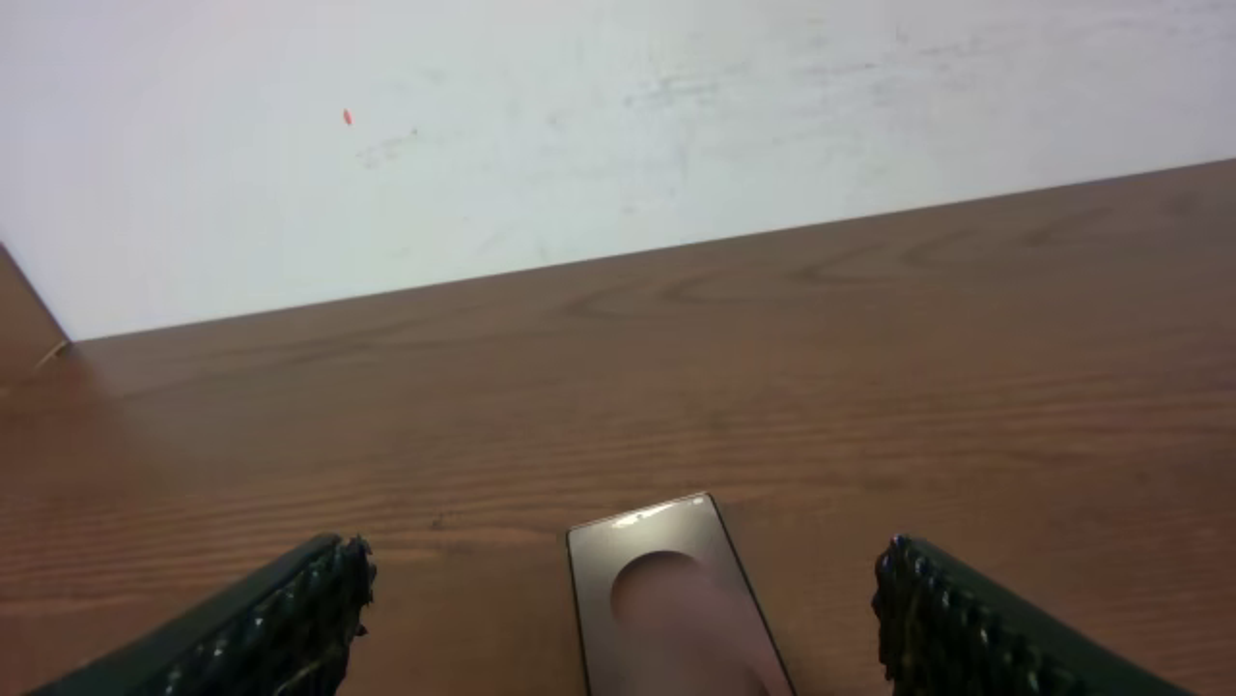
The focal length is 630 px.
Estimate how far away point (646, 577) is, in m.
0.279
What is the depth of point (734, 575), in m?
0.272
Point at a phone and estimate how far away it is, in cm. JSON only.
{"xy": [676, 638], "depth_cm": 25.1}
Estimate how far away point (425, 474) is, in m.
0.376
